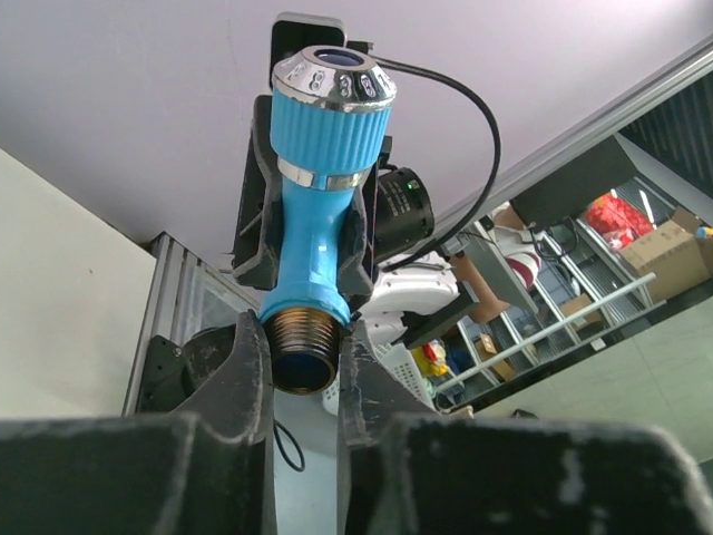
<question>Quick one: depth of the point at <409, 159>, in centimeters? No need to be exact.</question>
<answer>74 cm</answer>
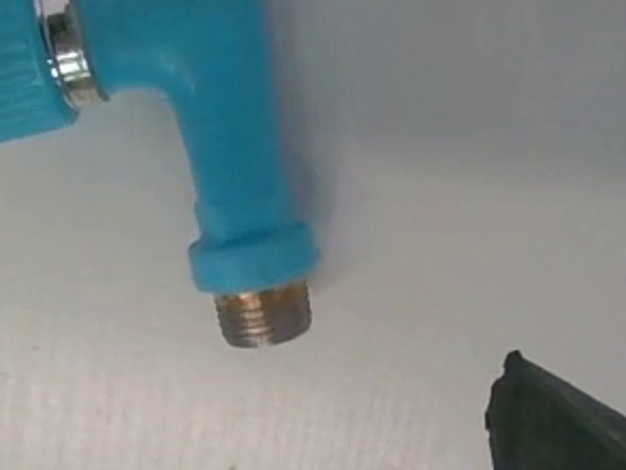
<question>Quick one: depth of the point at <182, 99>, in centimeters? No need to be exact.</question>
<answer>18 cm</answer>
